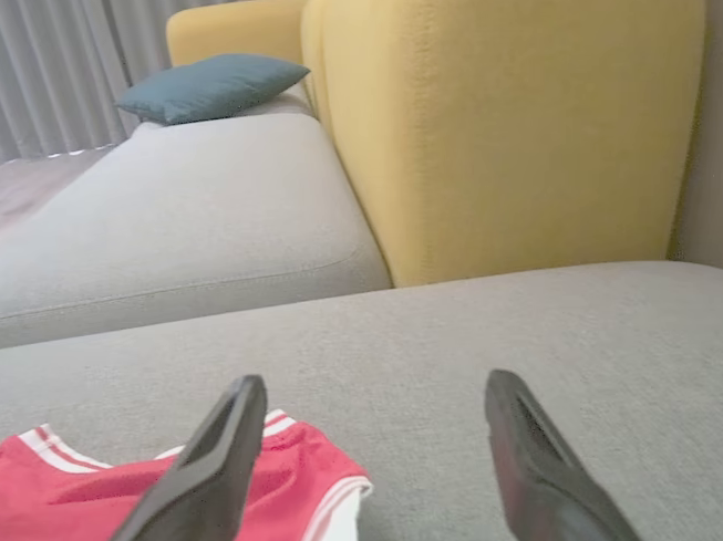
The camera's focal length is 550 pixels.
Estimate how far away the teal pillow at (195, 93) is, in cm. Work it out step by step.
Physical span ≈ 54.4 cm
Endpoints: (130, 112), (298, 65)
Span in the image = sqrt((298 - 130)^2 + (112 - 65)^2) = 174 px
Distance from the camera = focal length * physical span / span in the image = 550 * 54.4 / 174 = 172.0 cm
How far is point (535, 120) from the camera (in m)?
0.516
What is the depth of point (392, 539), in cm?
24.0
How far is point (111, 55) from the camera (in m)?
3.271
